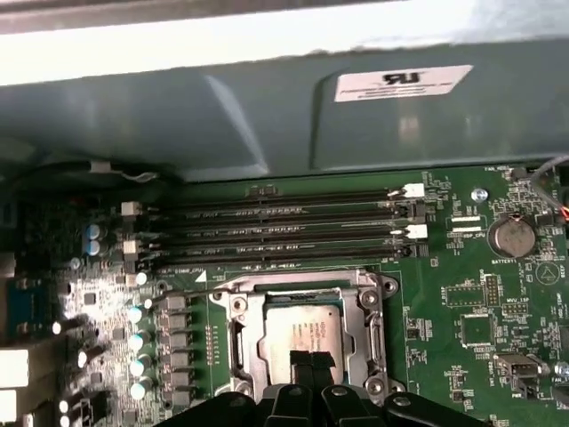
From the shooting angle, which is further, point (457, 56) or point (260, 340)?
point (260, 340)

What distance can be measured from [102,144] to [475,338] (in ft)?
0.667

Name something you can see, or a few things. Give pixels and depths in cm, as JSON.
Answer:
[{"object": "case wall", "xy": [268, 107], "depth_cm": 9.6}, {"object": "cpu cover", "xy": [284, 292], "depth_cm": 19.1}]

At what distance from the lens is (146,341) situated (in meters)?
0.193

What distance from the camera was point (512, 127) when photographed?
13.0 centimetres

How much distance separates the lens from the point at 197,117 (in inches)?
4.46

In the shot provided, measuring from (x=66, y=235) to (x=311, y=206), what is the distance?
0.144 metres

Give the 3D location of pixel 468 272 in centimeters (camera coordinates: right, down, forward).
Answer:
(10.0, 2.9, 18.9)

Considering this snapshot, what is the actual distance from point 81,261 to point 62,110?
0.414 ft

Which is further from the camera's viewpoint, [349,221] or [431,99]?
[349,221]

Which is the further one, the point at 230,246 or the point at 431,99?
the point at 230,246

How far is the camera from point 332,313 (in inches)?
7.24

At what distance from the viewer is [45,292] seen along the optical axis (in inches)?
7.95

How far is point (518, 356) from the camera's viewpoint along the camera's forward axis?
182 millimetres

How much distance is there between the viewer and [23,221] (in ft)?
0.659

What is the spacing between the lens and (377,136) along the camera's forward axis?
0.437 feet

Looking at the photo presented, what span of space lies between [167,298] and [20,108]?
4.76 inches

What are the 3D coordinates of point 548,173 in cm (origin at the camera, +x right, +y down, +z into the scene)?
(14.3, -2.4, 18.8)
